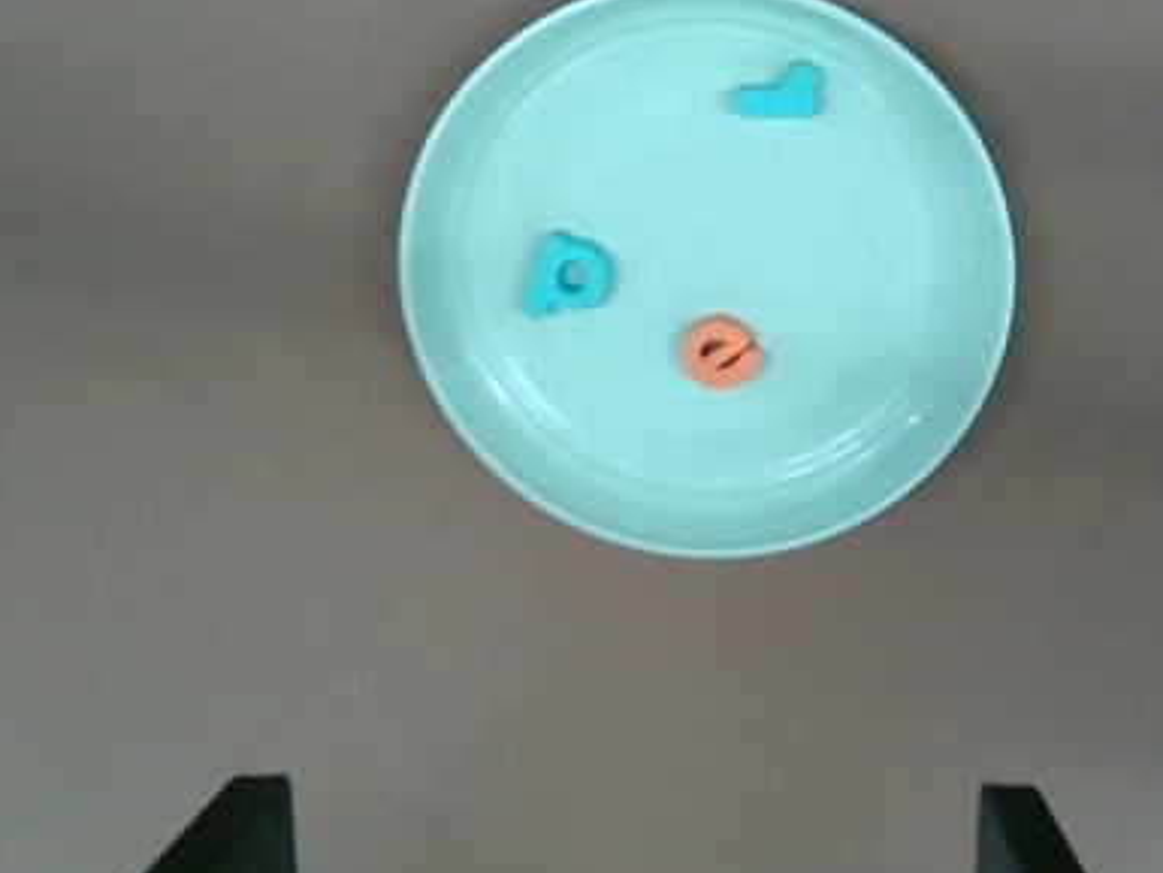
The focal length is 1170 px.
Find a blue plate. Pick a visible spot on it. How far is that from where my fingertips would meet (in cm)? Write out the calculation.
Where the fingertips would meet: at (646, 811), depth ~ 16.4 cm
Blue plate: at (687, 152), depth ~ 37.9 cm
Ahead = object depth - fingertip depth = 37.9 - 16.4 = 21.5 cm
Right of the fingertips ~ -0.1 cm
Down from the fingertips ~ -13.5 cm
Total distance = sqrt(ahead**2 + right**2 + down**2) = sqrt(21.5**2 + (-0.1)**2 + (-13.5)**2) = 25.4 cm
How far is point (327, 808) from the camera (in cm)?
52.0
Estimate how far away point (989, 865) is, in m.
0.14
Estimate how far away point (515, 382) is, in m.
0.41
